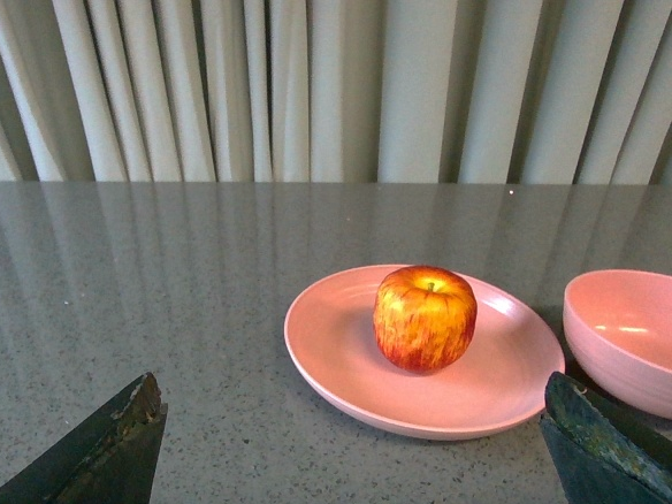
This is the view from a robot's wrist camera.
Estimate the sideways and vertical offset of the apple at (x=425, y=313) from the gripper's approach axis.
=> Right by 6.8 centimeters and down by 9.2 centimeters.
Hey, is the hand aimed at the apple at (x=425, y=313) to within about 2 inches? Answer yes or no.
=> No.
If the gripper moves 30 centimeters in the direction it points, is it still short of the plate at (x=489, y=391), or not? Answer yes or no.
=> No.
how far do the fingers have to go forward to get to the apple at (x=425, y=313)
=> Approx. 16.3 centimeters.
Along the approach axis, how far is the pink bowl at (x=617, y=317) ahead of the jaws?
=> Approx. 22.1 centimeters.
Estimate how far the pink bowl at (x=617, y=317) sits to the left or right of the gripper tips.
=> Right by 24.0 centimeters.
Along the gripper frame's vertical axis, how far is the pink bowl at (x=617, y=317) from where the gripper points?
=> Down by 13.4 centimeters.
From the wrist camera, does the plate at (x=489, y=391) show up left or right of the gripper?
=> Right.
